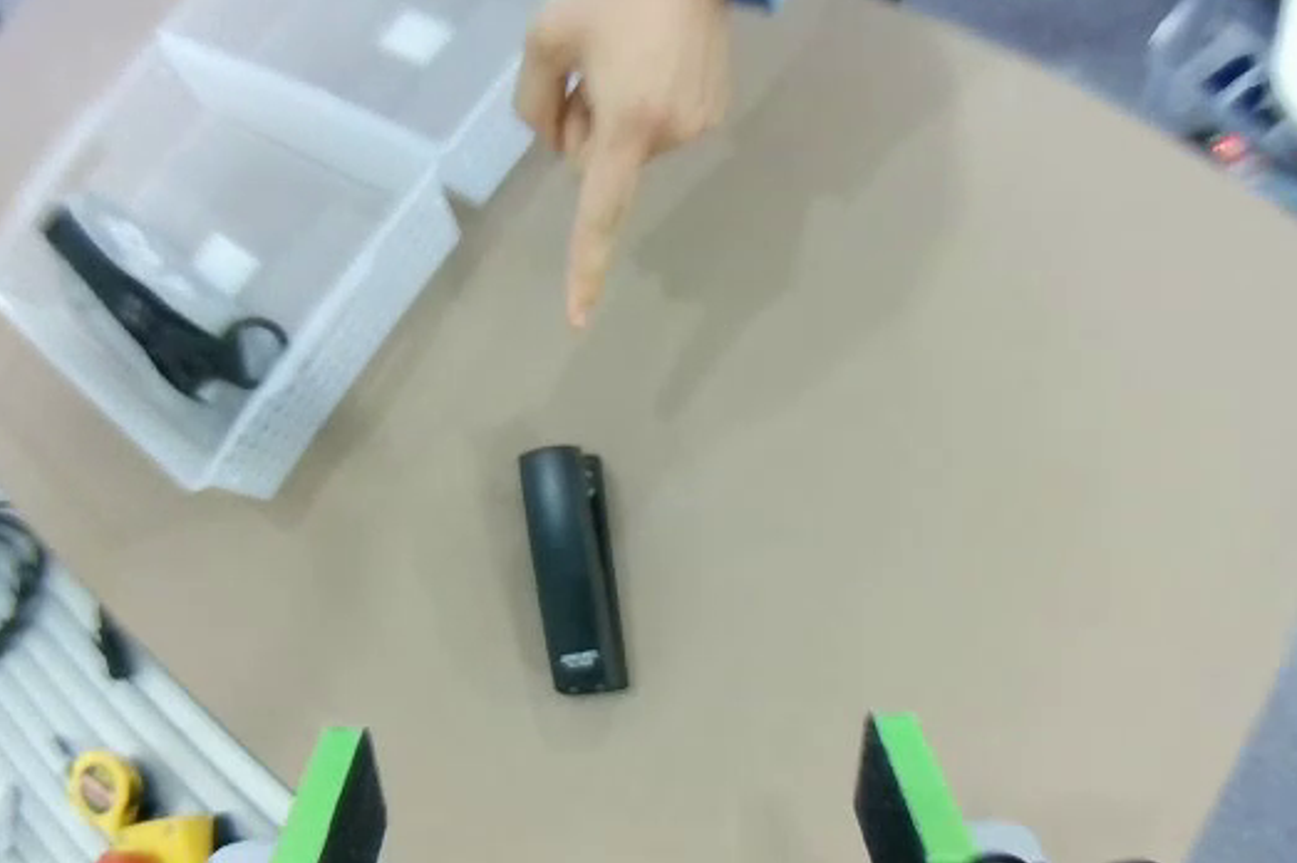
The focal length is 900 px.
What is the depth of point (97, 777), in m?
0.580
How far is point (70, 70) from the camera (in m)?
0.648
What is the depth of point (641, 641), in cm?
43.5
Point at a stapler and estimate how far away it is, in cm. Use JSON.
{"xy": [569, 566], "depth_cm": 40.4}
